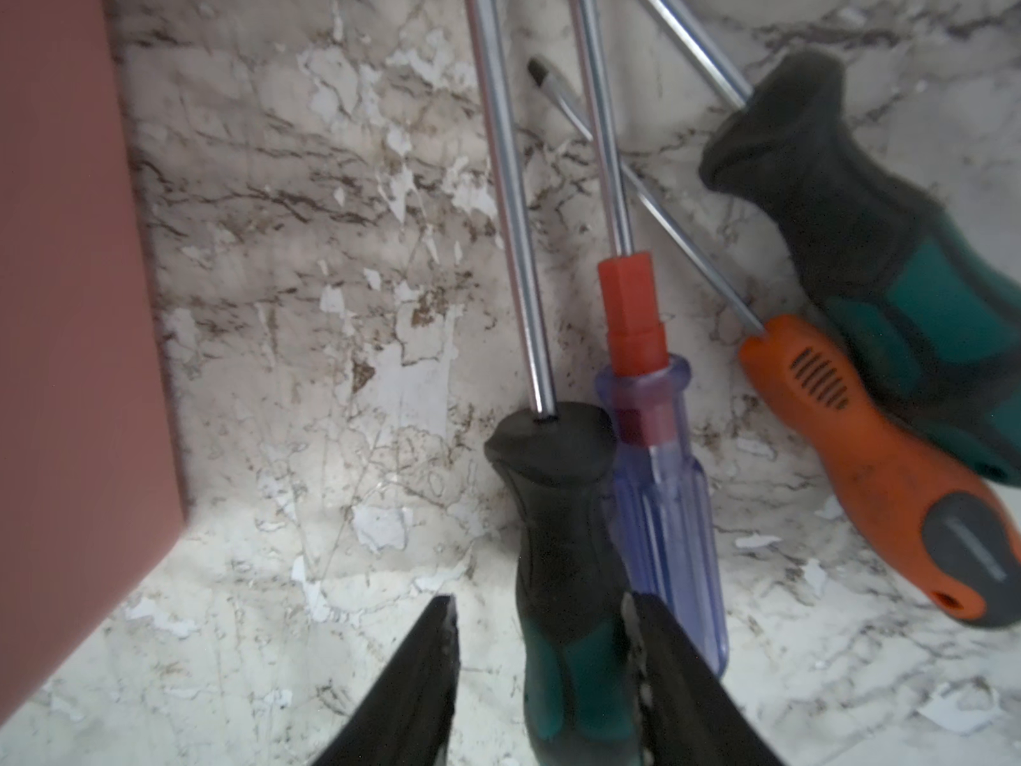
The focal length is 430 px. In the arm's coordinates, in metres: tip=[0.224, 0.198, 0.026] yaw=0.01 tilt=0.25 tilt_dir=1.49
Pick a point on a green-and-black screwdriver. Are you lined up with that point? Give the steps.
Green-and-black screwdriver: at (553, 503)
Going straight down, the gripper lands at: (534, 626)
Offset right in the picture ~ 0.003 m
Offset up in the picture ~ 0.029 m
Picture right, in the arm's axes = (cos(yaw), sin(yaw)) = (cos(0.01), sin(0.01)) = (1.000, 0.010)
Picture up, in the arm's axes = (-sin(yaw), cos(yaw)) = (-0.010, 1.000)
Move = offset right * picture right + offset up * picture up = 0.003 * (1.000, 0.010) + 0.029 * (-0.010, 1.000) = (0.003, 0.029) m
Goal = tip + move = (0.224, 0.198) + (0.003, 0.029) = (0.227, 0.227) m
Distance to move = sqrt(0.003**2 + 0.029**2) = 0.029 m
Lined up (within 0.02 m)? 0.029 >= 0.02, so no
